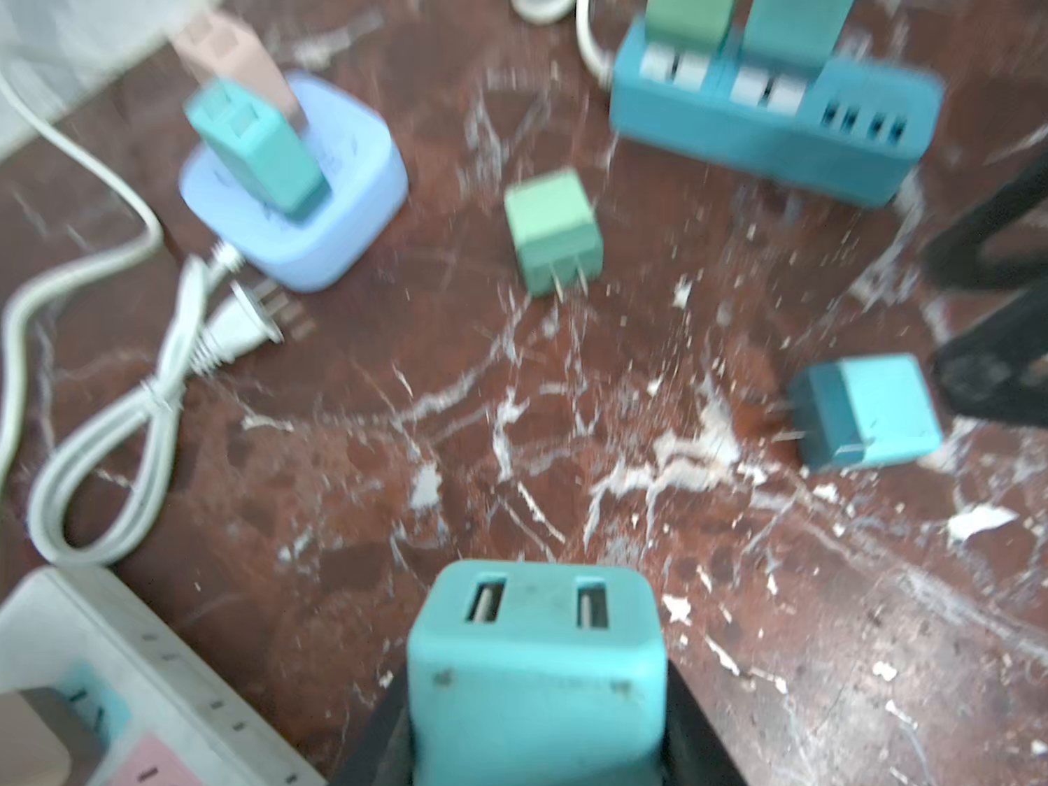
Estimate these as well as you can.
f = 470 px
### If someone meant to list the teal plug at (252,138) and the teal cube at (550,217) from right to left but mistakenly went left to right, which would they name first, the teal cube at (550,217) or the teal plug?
the teal plug

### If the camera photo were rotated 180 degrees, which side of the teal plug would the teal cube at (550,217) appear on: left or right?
left

